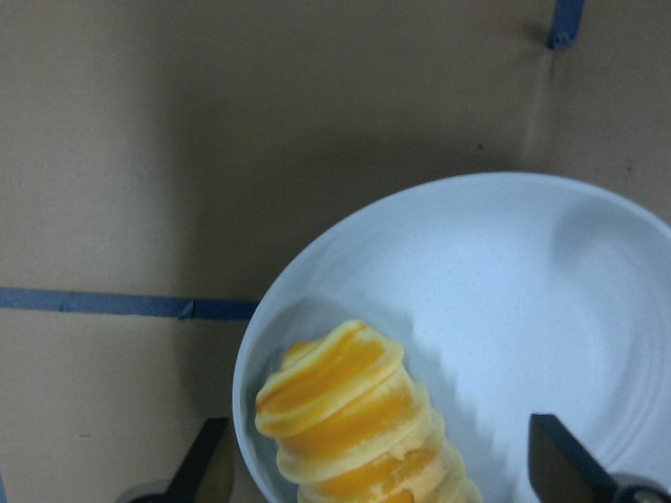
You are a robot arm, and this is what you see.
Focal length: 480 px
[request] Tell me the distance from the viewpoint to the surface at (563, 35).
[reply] Around 18cm.
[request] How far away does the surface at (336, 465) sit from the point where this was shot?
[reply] Estimated at 18cm.
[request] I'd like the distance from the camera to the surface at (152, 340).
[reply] I'd say 22cm.
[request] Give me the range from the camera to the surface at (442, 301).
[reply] The surface at (442, 301) sits about 21cm away.
